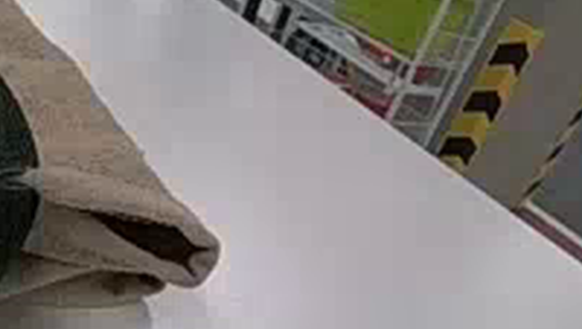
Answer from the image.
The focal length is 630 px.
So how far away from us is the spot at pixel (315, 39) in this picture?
8.1 ft

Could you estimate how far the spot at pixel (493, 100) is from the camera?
7.6 ft

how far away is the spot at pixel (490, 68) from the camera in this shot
7.4 ft

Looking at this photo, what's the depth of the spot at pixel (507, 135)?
8.4 ft

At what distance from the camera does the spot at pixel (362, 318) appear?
1.0 ft

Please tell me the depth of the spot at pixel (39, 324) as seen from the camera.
0.7 ft

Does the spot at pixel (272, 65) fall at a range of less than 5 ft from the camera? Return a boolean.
true

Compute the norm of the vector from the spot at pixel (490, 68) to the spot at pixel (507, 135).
1.3 ft

